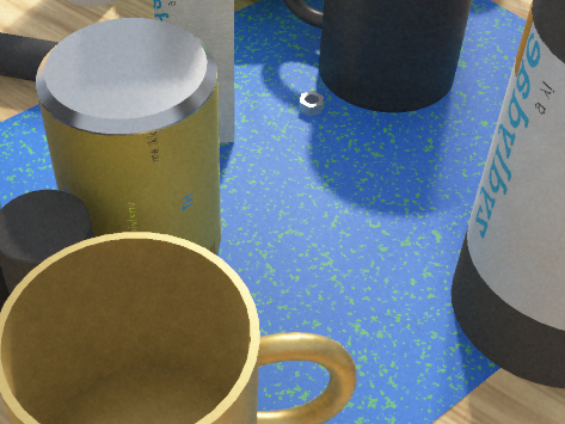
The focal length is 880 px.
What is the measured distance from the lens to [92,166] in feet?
1.130

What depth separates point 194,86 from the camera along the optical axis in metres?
0.344

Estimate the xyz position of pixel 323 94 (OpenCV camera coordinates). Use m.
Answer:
(0.023, -0.068, 0.514)

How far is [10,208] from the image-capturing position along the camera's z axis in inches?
13.54

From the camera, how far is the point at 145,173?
0.347 m

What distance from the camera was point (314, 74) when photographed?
52.6 cm

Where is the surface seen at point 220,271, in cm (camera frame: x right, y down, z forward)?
(-2.2, 2.1, 31.1)

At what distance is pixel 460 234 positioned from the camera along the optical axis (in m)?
0.444

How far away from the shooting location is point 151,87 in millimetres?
342

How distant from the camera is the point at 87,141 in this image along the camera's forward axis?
33.5 cm

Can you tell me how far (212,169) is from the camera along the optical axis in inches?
14.84
